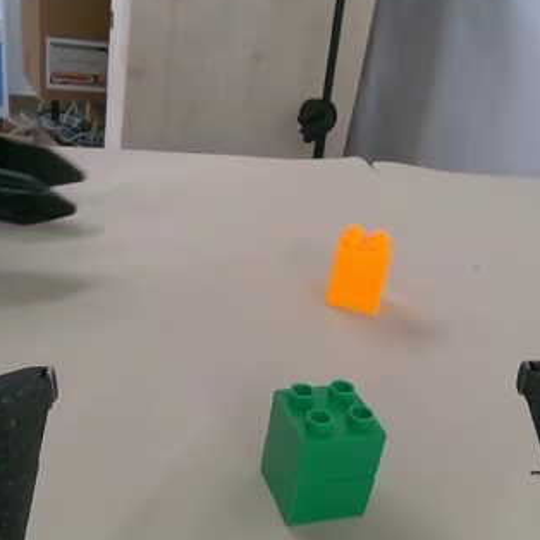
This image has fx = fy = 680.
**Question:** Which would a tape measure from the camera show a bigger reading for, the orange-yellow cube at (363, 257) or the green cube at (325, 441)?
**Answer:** the orange-yellow cube

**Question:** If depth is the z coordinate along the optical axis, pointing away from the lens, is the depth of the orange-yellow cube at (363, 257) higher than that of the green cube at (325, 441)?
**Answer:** yes

